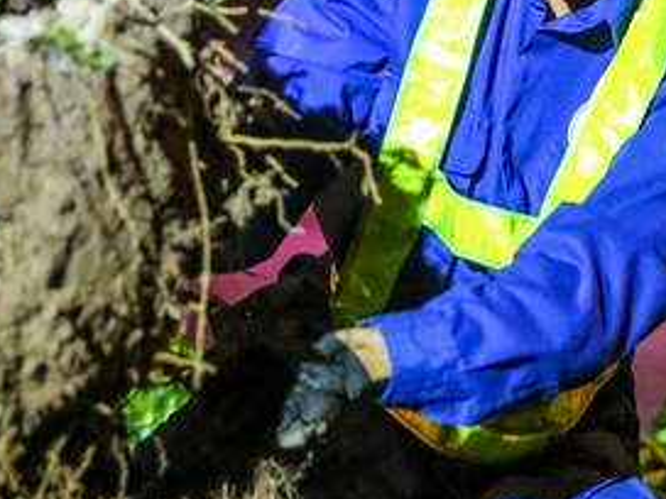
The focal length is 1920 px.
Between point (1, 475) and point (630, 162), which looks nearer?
point (1, 475)

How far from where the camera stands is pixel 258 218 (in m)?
2.90

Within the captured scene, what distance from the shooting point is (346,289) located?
3197 mm

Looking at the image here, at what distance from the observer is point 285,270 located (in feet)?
11.3

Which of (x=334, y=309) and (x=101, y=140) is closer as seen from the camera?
(x=101, y=140)

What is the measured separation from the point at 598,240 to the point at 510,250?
0.31 meters

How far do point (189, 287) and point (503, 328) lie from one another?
47 centimetres

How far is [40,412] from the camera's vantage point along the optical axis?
237cm

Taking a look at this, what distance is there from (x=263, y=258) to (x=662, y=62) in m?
0.72

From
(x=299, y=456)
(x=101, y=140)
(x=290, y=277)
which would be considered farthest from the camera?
(x=290, y=277)

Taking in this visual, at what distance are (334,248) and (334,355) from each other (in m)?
0.62

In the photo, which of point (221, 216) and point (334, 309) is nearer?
point (221, 216)

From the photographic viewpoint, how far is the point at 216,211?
8.59 feet

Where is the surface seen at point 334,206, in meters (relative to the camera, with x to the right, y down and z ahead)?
(0.00, -0.07, 3.25)

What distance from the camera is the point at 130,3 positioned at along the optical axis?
2.42 m

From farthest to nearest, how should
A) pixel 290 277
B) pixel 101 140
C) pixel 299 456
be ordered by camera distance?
pixel 290 277 → pixel 299 456 → pixel 101 140

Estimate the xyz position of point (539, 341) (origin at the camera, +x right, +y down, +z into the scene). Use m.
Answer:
(0.30, 0.13, 2.80)

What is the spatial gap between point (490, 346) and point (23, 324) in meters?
0.76

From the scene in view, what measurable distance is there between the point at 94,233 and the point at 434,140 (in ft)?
3.05

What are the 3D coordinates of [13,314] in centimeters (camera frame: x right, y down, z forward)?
(-38, 8, 229)

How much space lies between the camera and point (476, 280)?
311 cm

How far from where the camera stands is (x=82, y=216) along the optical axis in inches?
90.9

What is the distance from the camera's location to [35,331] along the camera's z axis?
2310mm
